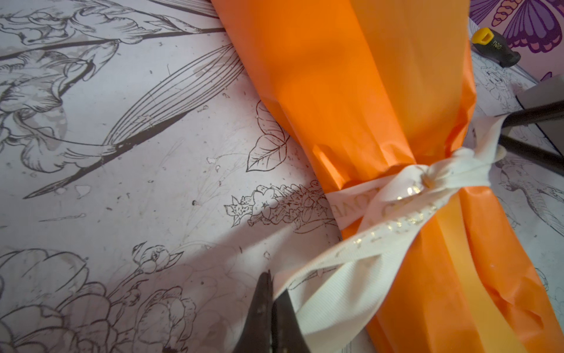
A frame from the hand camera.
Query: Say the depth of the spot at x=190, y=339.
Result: approx. 10.0 cm
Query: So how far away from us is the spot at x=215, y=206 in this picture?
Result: approx. 12.8 cm
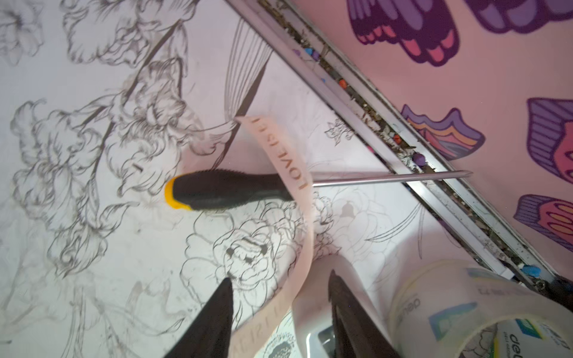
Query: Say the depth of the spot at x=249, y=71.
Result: approx. 16.9 cm
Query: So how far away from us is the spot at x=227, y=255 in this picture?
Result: approx. 17.3 cm
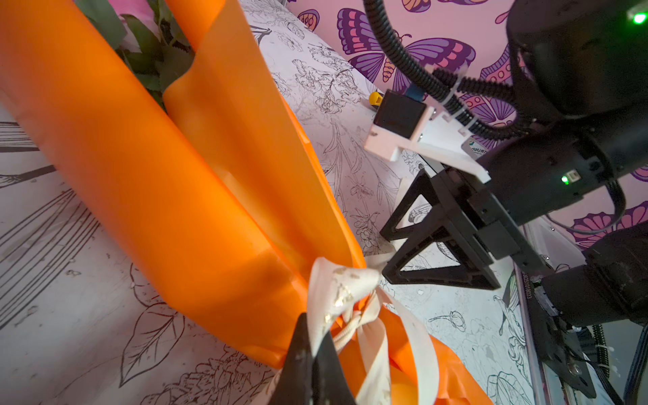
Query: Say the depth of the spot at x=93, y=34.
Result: approx. 10.7 cm
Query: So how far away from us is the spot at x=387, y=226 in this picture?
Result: approx. 25.4 cm
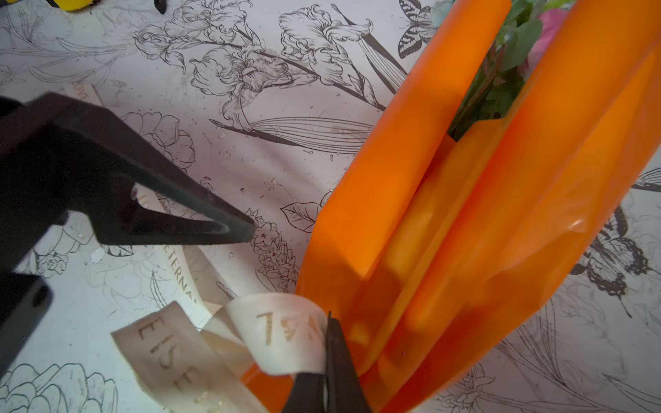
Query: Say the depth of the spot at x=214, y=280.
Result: approx. 19.0 cm
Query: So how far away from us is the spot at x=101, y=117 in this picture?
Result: approx. 9.2 cm
